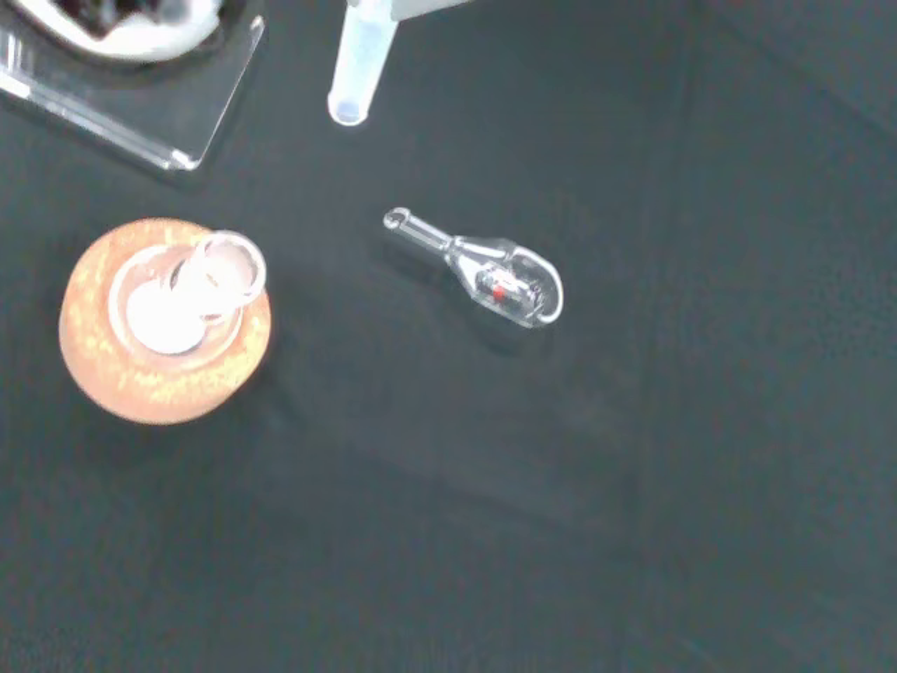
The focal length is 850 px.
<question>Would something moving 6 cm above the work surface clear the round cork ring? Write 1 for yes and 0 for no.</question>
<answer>1</answer>
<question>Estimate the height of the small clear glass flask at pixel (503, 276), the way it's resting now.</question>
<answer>2.2 cm</answer>
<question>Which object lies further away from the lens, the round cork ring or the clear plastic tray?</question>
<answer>the clear plastic tray</answer>
